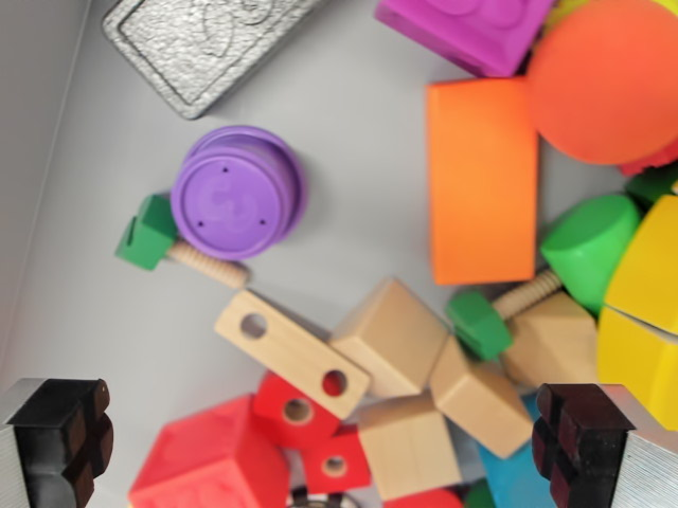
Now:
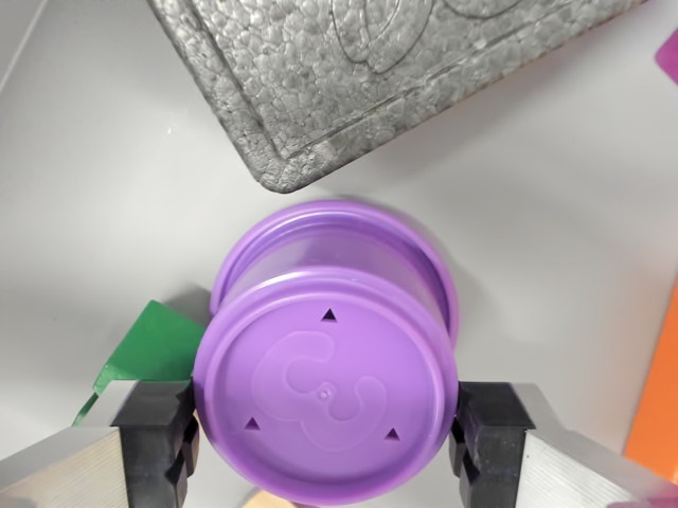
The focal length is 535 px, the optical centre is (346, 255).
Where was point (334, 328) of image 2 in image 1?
[228, 175]
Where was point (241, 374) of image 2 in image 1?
[193, 207]
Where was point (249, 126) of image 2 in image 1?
[170, 92]
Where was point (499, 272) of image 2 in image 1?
[329, 147]
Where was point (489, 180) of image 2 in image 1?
[309, 98]
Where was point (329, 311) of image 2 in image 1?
[225, 168]
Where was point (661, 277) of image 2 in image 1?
[416, 133]
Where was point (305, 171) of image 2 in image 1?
[200, 107]
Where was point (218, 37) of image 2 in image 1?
[148, 57]
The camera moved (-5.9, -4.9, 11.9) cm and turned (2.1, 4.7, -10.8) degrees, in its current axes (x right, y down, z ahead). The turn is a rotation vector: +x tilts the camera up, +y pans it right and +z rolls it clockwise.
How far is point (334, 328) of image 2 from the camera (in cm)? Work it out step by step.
In image 1: (228, 175)
Lens distortion: small
With the camera's turn undone = (228, 175) rotated by (-2.1, -4.7, 10.8) degrees = (198, 168)
Shift in y = 168 - 328 = -160 px
Pixels from centre = 168 - 255 = -87 px
Depth = (focal length * move down - pixels from centre * move ahead) / shift = (535 * (-4.9) - (-87) * 11.9) / (-160) = (-2621.5 - (-1035.3)) / (-160) = -1586.2 / (-160) = 9.9 cm
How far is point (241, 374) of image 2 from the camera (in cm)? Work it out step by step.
In image 1: (193, 207)
Lens distortion: small
With the camera's turn undone = (193, 207) rotated by (-2.1, -4.7, 10.8) degrees = (155, 193)
Shift in y = 193 - 374 = -181 px
Pixels from centre = 193 - 255 = -62 px
Depth = (focal length * move down - pixels from centre * move ahead) / shift = (535 * (-4.9) - (-62) * 11.9) / (-181) = (-2621.5 - (-737.8)) / (-181) = -1883.7 / (-181) = 10.4 cm
